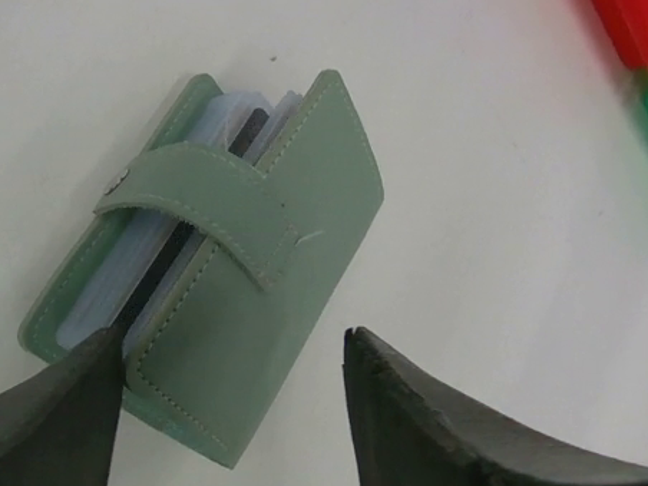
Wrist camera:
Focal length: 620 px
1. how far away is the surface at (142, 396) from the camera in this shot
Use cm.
14.1 cm
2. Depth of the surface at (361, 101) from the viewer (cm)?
25.4 cm
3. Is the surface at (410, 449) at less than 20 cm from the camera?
Yes
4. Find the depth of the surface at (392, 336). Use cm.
25.7 cm
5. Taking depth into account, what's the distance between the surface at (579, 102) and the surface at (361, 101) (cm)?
15.2 cm
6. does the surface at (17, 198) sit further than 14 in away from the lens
No
